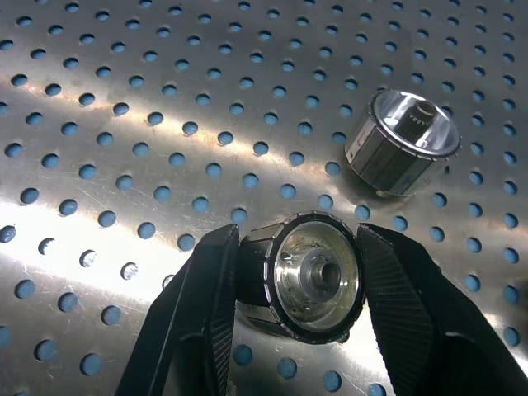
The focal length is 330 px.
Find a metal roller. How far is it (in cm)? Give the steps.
Position in the image: (407, 138)
Opposite edges: (373, 186), (430, 101)
Apparent size = √((430 − 373)² + (186 − 101)²) = 102 px
Actual size ≈ 4.5 cm
Depth = focal length × actual size ÷ apparent size = 330 × 4.5 ÷ 102 = 14.6 cm
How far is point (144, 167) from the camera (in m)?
0.149
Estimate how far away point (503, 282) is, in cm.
14.7
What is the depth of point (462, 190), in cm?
16.4
